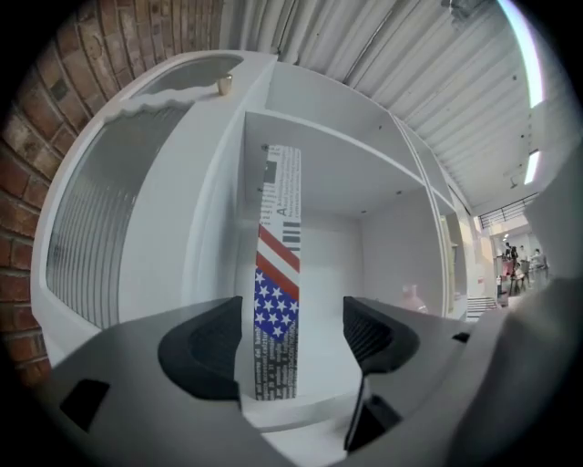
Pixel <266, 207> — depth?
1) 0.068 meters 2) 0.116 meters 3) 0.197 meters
2)

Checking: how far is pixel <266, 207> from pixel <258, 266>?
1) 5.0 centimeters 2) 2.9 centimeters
1)

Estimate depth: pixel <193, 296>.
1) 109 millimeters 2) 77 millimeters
2)

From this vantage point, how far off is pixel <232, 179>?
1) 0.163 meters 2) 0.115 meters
1)

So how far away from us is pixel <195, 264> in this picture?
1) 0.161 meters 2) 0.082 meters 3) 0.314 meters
2)

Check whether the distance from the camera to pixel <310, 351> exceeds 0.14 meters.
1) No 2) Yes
2)

